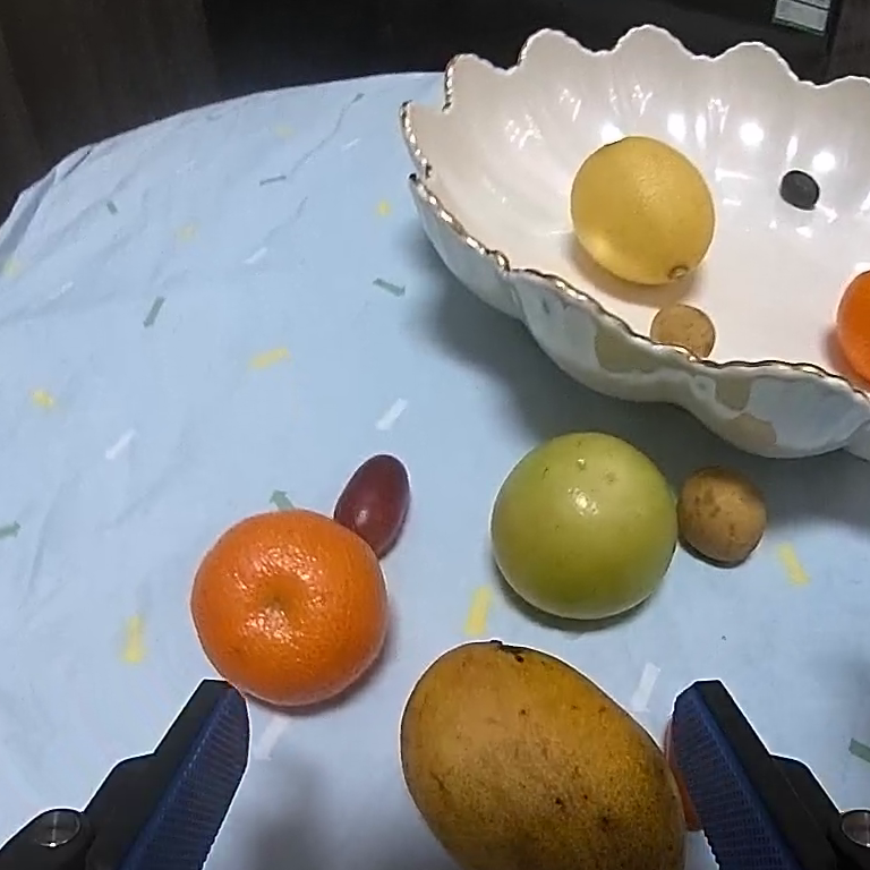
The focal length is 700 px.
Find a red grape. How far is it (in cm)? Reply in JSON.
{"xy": [373, 505], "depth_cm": 19.0}
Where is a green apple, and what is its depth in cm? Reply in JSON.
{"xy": [583, 527], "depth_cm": 15.7}
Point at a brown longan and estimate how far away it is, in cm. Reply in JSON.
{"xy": [722, 514], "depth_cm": 18.0}
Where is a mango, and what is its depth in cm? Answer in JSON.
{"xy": [544, 830], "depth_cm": 12.2}
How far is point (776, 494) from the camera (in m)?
0.20
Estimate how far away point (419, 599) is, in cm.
18.6
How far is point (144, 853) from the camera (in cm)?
7.0
